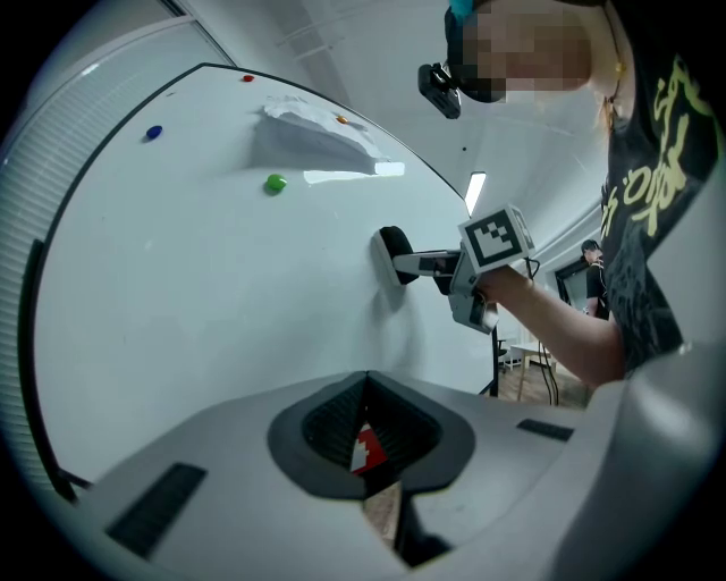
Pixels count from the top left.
**Depth difference? the surface at <353, 157> vs. the surface at <489, 217>. [millimeters] Answer in JSON.**
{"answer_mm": 171}

**How far would I have to move to get from the surface at <349, 133> to the surface at <479, 161> in a straight line? [millimeters] Answer in JSON.**
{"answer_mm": 2833}

**The surface at <326, 255> closer than 100 millimeters to the lens? Answer in JSON.**
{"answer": false}

